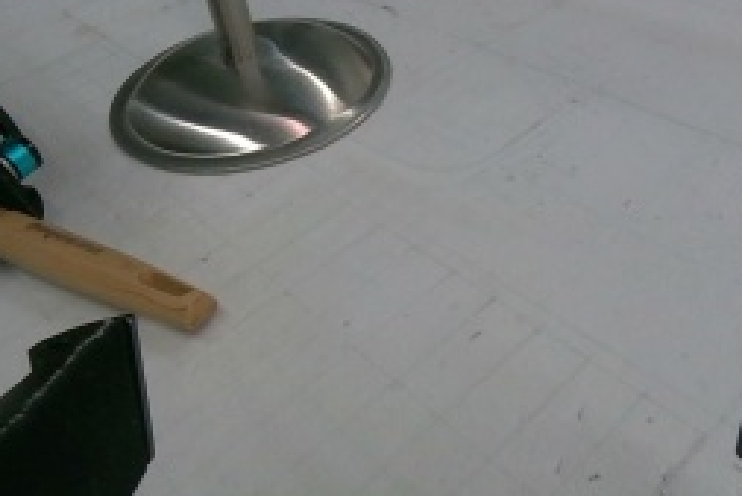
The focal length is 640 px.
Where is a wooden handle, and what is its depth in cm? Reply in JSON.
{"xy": [36, 248], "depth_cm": 24.2}
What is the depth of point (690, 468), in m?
0.175
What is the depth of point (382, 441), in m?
0.190
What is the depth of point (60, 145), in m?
0.318
